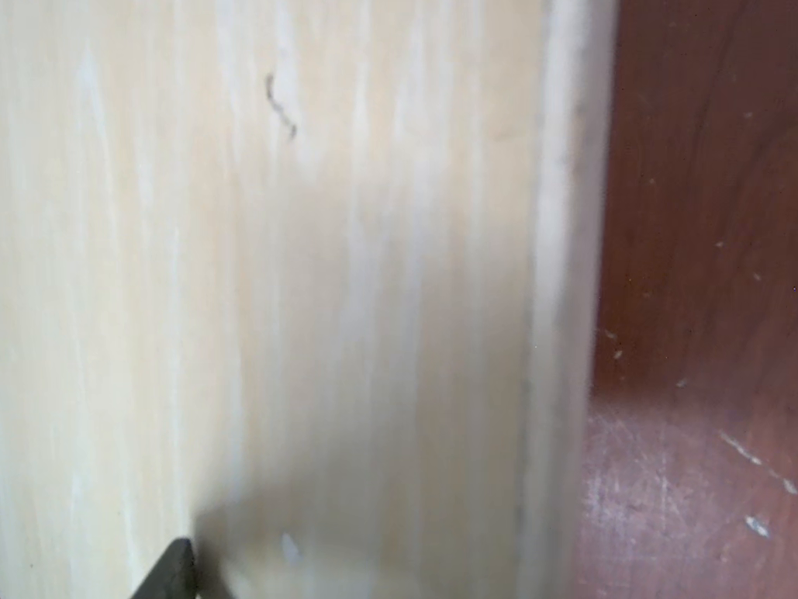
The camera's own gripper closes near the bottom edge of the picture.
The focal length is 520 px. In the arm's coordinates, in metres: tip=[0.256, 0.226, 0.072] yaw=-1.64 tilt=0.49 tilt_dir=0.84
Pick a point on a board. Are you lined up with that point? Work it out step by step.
Board: at (248, 41)
Going straight down, the gripper lands at: (343, 568)
Gap right in the image ~ -0.004 m
Gap up in the image ~ 0.080 m
Image right, in the arm's axes = (cos(yaw), sin(yaw)) = (cos(-1.64), sin(-1.64)) = (-0.069, -0.998)
Image up, in the arm's axes = (-sin(yaw), cos(yaw)) = (0.998, -0.069)
Move = gap right * image right + gap up * image up = -0.004 * (-0.069, -0.998) + 0.080 * (0.998, -0.069) = (0.080, -0.002) m
New position = tip + move = (0.256, 0.226) + (0.080, -0.002) = (0.336, 0.224) m
Length of the move = sqrt(0.080**2 + (-0.002)**2) = 0.080 m
Lined up (within 0.02 m)? 0.080 >= 0.02, so no
